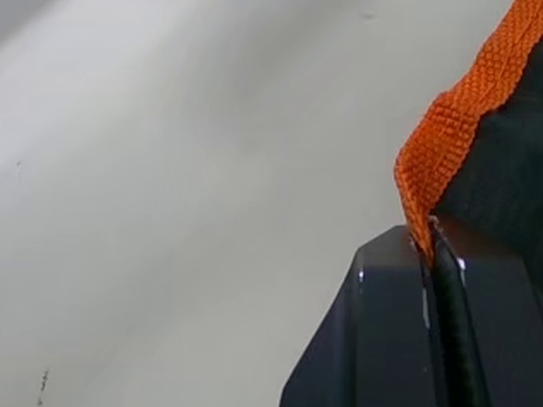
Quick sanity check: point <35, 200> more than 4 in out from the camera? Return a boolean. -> True
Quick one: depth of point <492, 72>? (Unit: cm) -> 11.3 cm
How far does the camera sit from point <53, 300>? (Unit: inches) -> 7.6 in
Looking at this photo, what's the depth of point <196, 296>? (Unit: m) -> 0.169 m
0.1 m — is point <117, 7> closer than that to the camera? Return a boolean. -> False
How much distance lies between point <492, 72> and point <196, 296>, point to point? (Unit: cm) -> 9.2 cm
